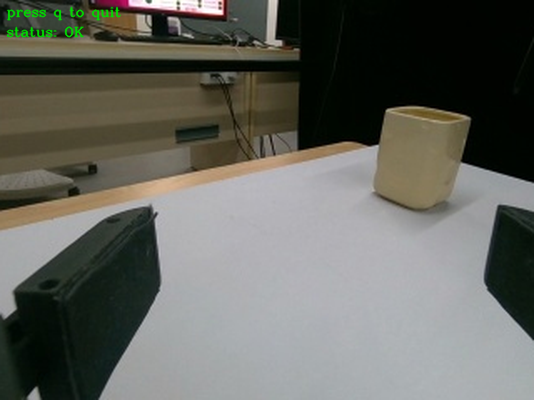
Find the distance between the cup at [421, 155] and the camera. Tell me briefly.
The depth of the cup at [421, 155] is 405 millimeters.

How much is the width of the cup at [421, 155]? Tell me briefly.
The breadth of the cup at [421, 155] is about 96 millimeters.

